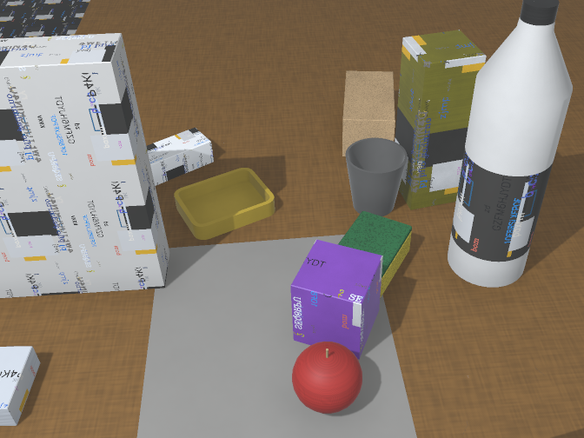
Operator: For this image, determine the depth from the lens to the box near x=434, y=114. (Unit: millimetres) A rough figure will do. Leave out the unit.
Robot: 747
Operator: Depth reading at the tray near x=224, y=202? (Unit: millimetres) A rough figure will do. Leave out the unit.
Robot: 856
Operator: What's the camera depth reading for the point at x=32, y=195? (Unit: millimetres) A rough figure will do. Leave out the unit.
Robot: 653
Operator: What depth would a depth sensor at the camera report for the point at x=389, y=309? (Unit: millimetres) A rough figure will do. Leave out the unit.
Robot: 709
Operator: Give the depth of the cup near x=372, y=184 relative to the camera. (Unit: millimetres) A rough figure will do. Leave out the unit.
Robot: 783
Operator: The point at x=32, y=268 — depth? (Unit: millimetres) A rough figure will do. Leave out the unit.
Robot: 717
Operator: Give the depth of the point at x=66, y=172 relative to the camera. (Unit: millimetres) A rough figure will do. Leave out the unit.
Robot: 637
